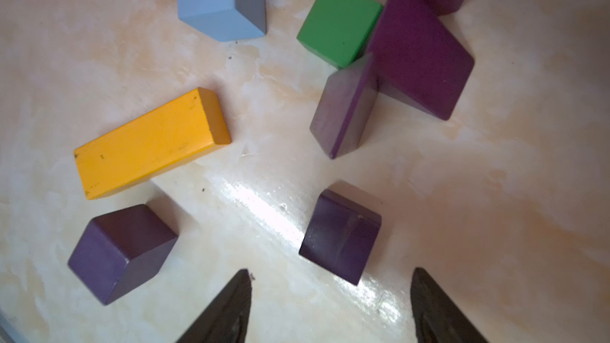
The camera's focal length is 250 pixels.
Query: Estimate the vertical offset, in the end effector's frame, from the end-effector axis to the purple brick at x=424, y=63. Measure in millimetres. Just the number. Count up as positive.
Result: 70
Query: How far is the purple cube at x=125, y=243 from where the fingertips are? Measure in millimetres. Just the number.
Result: 106
Query: The gripper needs to line up with the purple brick at x=424, y=63; what side-to-side move does that take? Measure in millimetres. Just the number. Count right as positive.
Result: 36
Query: depth of the purple brick at x=424, y=63
Measure in millimetres. Just the number.
Result: 96
